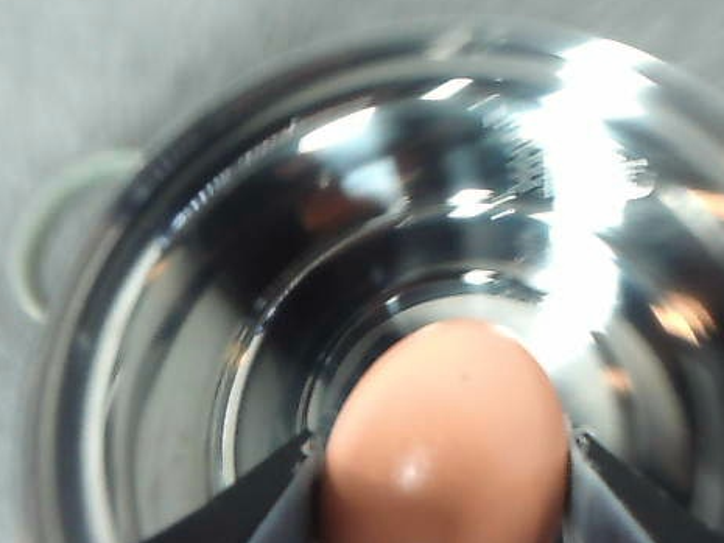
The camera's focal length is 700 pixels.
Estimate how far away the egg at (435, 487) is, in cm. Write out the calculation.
Real size ~ 3.9 cm
Edge pixels: (322, 478), (563, 498)
Size in the image = sqrt((563 - 322)**2 + (498 - 478)**2) = 242 px
Depth = focal length * real size / size in the image = 700 * 3.9 / 242 = 11.3 cm
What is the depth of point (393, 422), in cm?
11.1
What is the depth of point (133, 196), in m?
0.222
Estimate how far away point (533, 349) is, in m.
0.299
